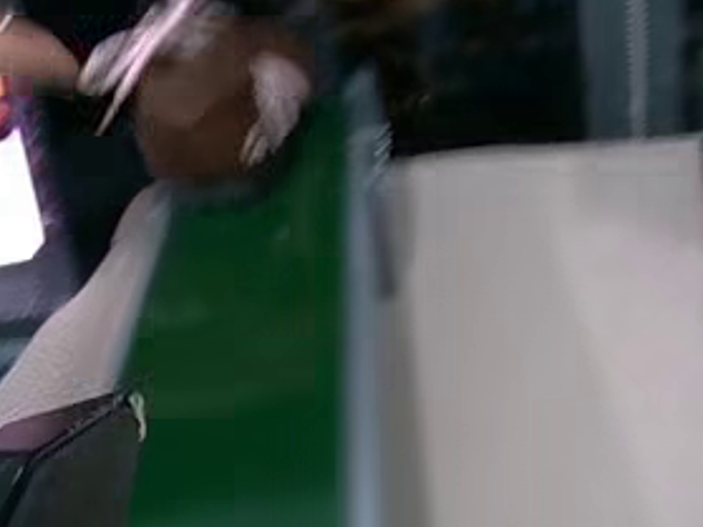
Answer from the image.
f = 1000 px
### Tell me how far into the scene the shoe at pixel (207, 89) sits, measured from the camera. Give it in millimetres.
approximately 431 mm

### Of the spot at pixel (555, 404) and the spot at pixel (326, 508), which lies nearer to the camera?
the spot at pixel (326, 508)

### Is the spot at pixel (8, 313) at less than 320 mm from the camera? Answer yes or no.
no

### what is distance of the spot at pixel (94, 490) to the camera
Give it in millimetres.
approximately 91 mm

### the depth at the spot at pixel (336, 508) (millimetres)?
approximately 240 mm

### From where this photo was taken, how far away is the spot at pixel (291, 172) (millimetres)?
approximately 425 mm

